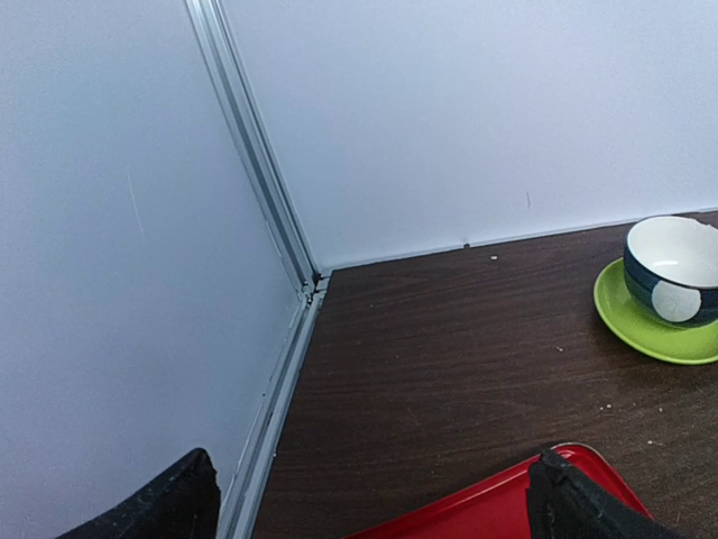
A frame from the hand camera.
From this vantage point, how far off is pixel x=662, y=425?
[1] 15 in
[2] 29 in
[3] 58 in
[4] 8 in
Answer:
4
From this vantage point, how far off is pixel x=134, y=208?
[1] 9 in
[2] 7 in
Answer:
1
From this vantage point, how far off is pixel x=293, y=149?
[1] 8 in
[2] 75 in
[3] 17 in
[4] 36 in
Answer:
3
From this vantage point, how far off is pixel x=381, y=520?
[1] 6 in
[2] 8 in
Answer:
2
